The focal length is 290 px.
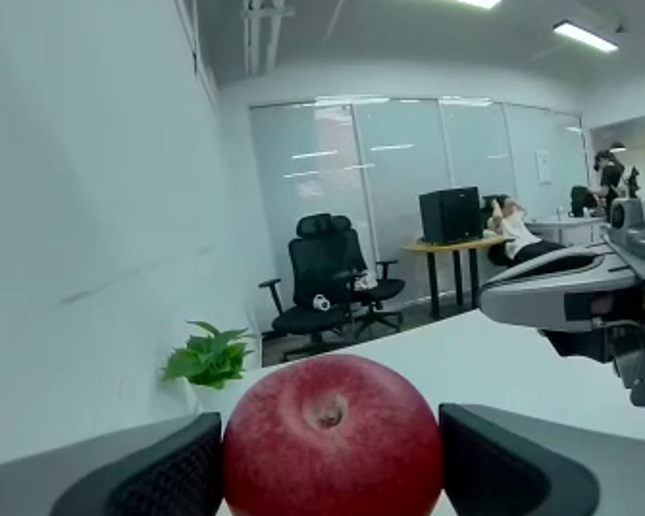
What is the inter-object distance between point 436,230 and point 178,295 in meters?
2.429

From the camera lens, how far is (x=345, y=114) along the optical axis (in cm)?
300.4

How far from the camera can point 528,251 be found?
262.0cm

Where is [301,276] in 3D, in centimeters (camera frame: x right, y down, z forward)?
(-18.1, 15.6, 246.5)

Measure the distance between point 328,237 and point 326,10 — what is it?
8.245 ft

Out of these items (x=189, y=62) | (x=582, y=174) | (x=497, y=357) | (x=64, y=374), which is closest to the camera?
(x=64, y=374)

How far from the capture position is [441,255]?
129.13 inches

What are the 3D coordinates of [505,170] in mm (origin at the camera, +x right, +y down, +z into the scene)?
(2478, -1217, 3503)

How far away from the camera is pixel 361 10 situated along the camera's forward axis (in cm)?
269.4

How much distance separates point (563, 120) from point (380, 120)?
3.428 metres

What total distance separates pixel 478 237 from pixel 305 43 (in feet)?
8.894

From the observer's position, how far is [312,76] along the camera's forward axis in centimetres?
285.1

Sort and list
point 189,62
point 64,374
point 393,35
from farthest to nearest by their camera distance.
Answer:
point 393,35 → point 189,62 → point 64,374

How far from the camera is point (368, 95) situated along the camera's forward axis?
3.018 metres

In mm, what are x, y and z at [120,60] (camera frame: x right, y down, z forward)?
(-412, -411, 464)

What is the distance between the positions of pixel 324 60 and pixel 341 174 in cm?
128.7

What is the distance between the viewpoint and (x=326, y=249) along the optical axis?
2.502 m

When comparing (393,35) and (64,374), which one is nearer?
(64,374)

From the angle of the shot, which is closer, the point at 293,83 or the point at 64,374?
the point at 64,374

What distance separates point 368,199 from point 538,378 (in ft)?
9.318

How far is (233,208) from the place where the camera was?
2.782 meters

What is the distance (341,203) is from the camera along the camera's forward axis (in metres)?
3.100

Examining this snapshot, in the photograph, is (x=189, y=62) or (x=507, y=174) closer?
(x=189, y=62)
